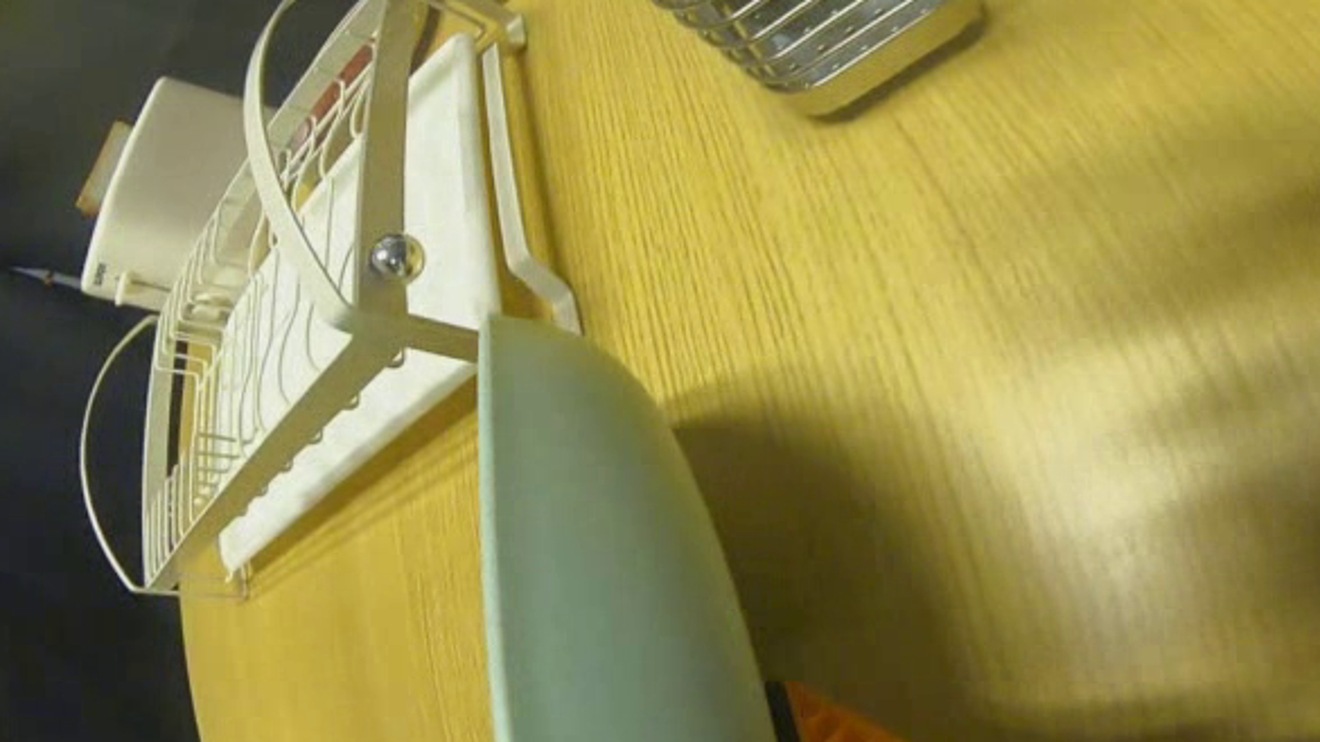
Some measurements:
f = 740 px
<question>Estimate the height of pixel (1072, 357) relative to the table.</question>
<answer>It's 0.0 cm up.</answer>
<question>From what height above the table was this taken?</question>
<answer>It's 15.2 cm up.</answer>
